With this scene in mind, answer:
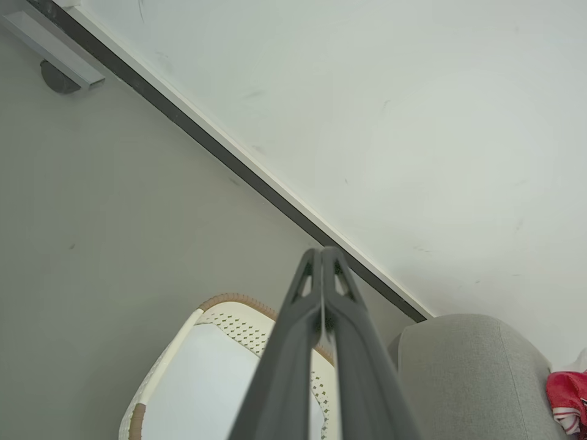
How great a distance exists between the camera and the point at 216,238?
25.27 inches

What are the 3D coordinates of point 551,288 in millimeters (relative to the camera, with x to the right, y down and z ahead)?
(709, 187, 744)

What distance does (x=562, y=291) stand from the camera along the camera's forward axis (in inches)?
29.18

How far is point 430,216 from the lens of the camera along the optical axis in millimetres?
710

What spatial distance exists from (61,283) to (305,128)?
0.513 meters

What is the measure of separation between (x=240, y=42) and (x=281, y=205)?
37.8 centimetres

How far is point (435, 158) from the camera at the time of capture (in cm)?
62.2

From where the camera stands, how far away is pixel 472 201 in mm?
658

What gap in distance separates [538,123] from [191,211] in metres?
0.705

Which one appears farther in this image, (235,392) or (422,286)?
(422,286)

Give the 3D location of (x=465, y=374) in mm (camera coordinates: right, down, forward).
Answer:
(315, 285, 506)

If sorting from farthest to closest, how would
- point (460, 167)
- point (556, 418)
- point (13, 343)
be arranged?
1. point (460, 167)
2. point (556, 418)
3. point (13, 343)

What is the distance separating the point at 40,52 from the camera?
1.723 ft

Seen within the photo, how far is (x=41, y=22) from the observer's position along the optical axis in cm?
61.1

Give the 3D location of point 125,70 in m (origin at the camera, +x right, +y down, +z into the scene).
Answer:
(-0.365, -0.326, 0.675)

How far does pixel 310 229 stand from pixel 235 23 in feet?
1.626

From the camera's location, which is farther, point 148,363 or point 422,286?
point 422,286

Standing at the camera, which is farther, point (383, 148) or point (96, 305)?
point (383, 148)

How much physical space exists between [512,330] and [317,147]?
1.862 ft

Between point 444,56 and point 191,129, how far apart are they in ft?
1.829

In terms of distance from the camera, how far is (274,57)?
58.9 cm

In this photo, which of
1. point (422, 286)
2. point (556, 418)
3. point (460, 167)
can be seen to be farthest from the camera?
point (422, 286)

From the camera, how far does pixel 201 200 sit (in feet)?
2.194
